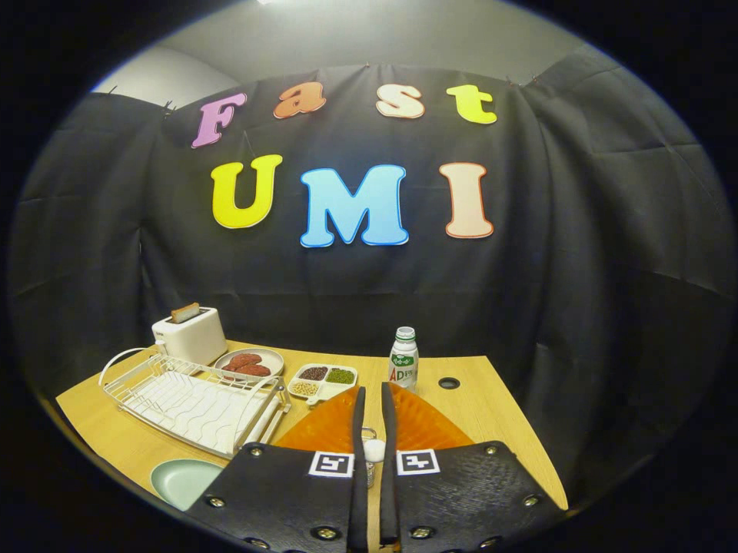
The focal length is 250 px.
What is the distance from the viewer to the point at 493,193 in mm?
729

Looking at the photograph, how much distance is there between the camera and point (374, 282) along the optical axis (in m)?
0.81

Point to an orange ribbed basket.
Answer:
(427, 422)

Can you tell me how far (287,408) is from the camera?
0.45 m

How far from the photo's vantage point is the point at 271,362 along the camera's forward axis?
647mm

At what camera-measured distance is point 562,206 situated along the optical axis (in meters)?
0.62

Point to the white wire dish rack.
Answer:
(193, 399)

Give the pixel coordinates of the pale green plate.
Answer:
(181,480)

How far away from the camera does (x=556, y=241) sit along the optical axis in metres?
0.66

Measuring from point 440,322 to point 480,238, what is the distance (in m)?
0.35

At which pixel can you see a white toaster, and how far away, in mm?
(189,336), 521 mm

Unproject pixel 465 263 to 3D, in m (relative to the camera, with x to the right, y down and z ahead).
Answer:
(0.311, -0.052, 0.773)

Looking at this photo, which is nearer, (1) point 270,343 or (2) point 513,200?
(2) point 513,200

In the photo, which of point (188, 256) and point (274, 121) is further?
point (188, 256)

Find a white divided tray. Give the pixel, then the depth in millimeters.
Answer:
[324, 379], 572 millimeters

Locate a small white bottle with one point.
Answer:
[403,359]

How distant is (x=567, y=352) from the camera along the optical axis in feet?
1.88

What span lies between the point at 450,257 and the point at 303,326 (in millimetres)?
562

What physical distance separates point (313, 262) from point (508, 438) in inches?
30.34

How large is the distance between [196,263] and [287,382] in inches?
25.69

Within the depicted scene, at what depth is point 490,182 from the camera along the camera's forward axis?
0.72m

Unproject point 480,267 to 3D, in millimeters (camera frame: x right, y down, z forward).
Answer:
(365, -36, 768)

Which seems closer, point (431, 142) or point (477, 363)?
point (477, 363)
